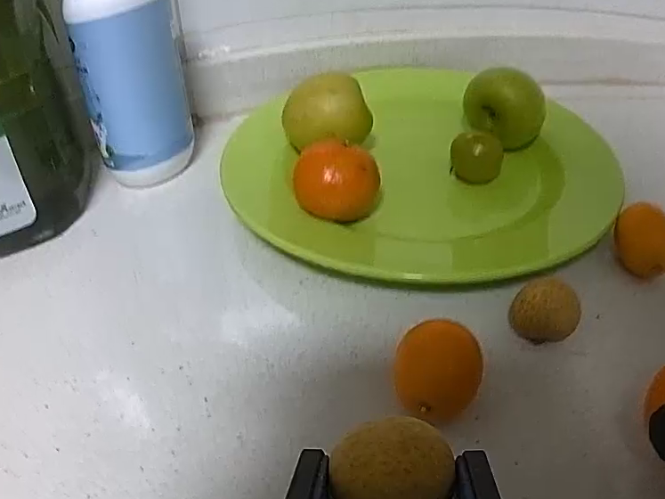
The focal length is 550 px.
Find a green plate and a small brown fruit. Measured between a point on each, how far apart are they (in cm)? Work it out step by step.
Green plate: pixel (434, 231), depth ≈ 25.9 cm
Small brown fruit: pixel (543, 311), depth ≈ 20.7 cm
Offset in the image plane ≈ 5.5 cm
Depth offset = 25.9 - 20.7 = 5.2 cm
Total distance = sqrt(offset in the image plane^2 + depth offset^2) = sqrt(5.5^2 + 5.2^2) = 7.6 cm
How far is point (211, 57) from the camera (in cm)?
33.0
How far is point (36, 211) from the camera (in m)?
0.25
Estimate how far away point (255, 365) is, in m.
0.21
